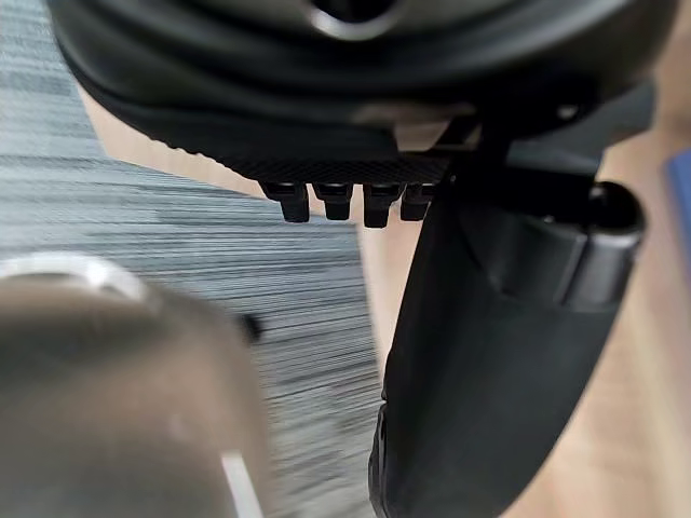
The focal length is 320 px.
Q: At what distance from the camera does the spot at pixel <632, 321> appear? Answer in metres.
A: 0.306
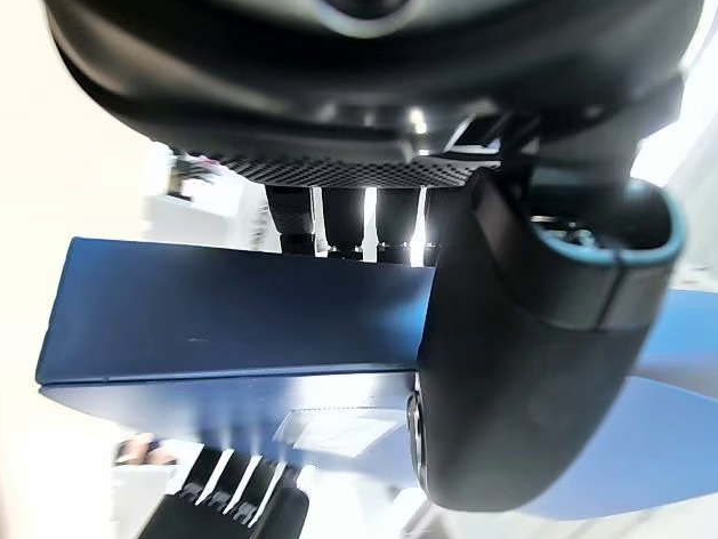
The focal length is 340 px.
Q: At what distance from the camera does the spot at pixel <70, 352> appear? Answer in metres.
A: 0.089
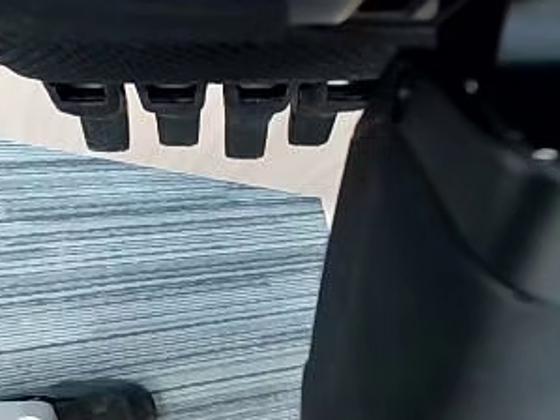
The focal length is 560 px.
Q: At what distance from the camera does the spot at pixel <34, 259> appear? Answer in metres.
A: 0.573
